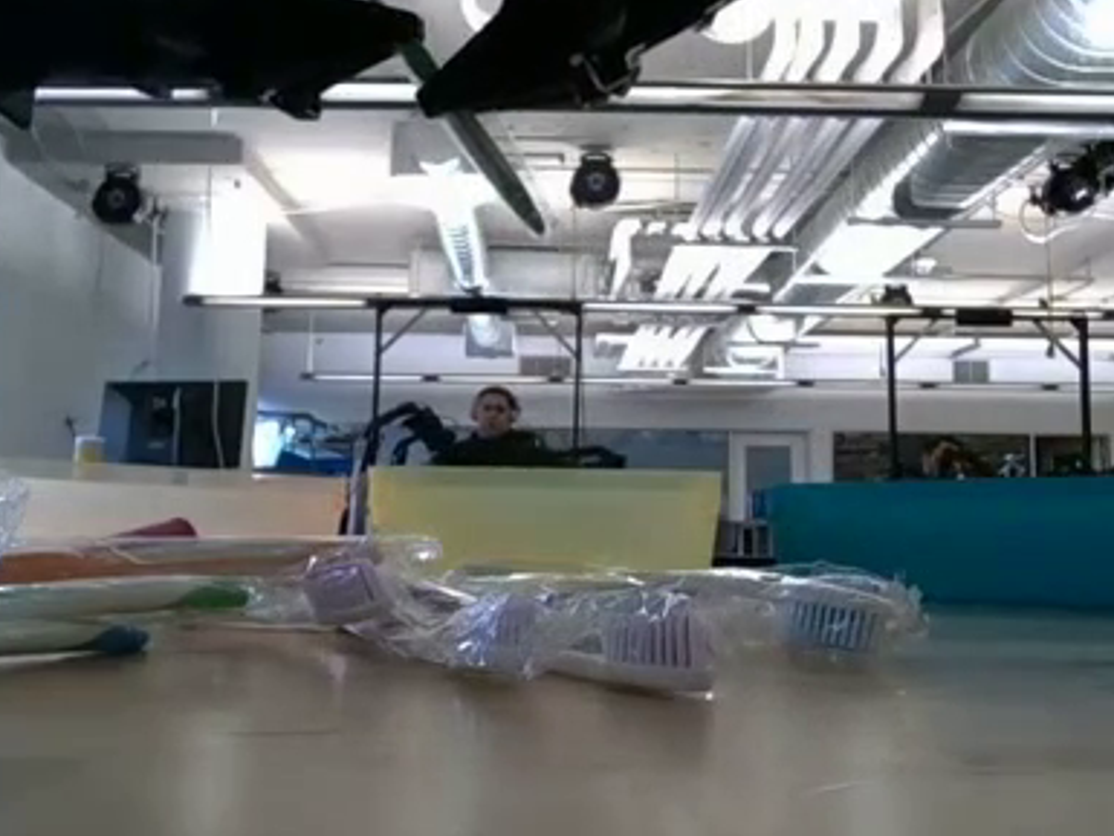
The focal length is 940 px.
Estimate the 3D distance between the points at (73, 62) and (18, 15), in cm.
2.9
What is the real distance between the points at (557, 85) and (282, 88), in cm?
17.8
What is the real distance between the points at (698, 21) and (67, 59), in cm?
30.3
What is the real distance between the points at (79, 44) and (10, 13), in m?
0.03
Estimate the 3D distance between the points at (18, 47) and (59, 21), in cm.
2.6
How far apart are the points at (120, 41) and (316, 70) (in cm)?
9.1
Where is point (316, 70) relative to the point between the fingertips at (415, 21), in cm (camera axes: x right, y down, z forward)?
-5.1, 1.8, 1.4
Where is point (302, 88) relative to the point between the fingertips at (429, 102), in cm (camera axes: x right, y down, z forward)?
-6.5, -1.1, 1.1
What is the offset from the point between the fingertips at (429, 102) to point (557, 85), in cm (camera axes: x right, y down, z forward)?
6.2, 0.2, -2.9
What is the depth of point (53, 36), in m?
0.45
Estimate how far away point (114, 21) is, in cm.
44.1
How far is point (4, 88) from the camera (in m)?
0.46
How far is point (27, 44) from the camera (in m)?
0.45
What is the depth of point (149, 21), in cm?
37.5
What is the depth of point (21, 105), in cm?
47.5
